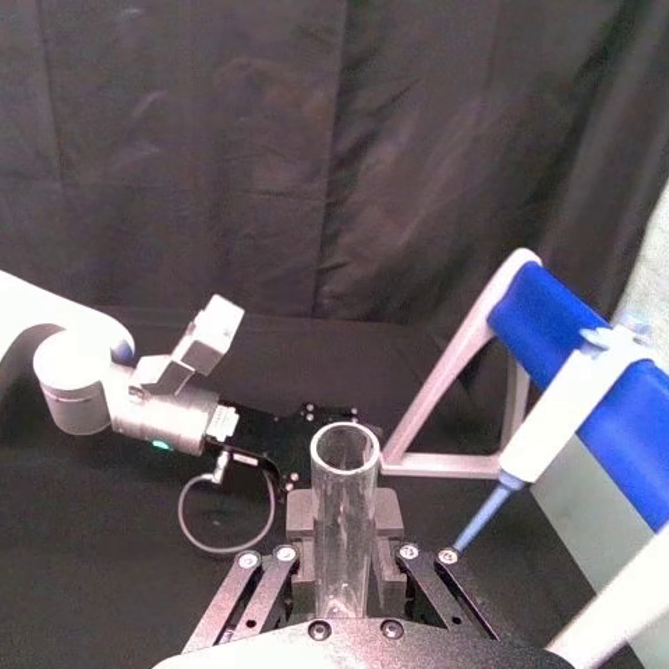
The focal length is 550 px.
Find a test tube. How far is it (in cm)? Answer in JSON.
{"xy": [343, 446], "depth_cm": 16.4}
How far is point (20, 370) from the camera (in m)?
0.48
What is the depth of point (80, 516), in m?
0.51
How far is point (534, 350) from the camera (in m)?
0.45
